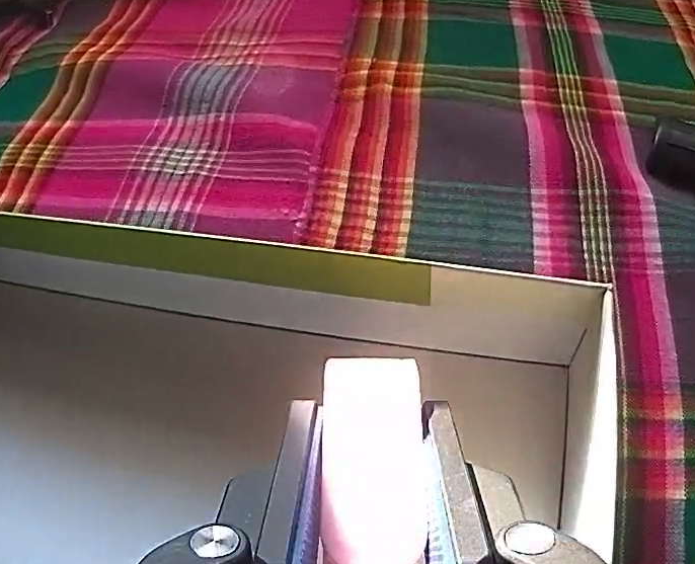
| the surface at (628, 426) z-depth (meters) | 0.14 |
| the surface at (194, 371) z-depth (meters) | 0.16 |
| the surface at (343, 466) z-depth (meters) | 0.10 |
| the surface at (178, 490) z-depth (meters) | 0.14 |
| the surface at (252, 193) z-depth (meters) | 0.19 |
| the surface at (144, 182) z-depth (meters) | 0.20 |
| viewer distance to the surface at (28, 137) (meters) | 0.22 |
